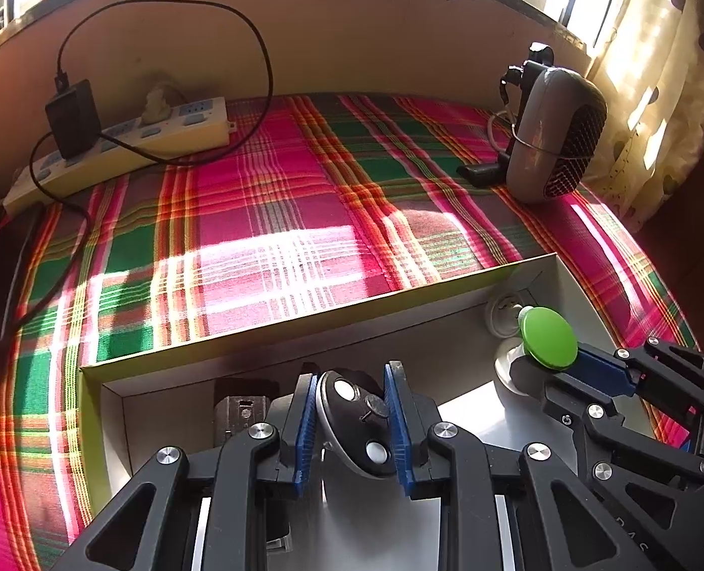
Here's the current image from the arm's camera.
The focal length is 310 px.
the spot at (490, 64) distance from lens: 358 millimetres
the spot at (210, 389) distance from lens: 117 millimetres
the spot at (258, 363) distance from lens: 121 millimetres
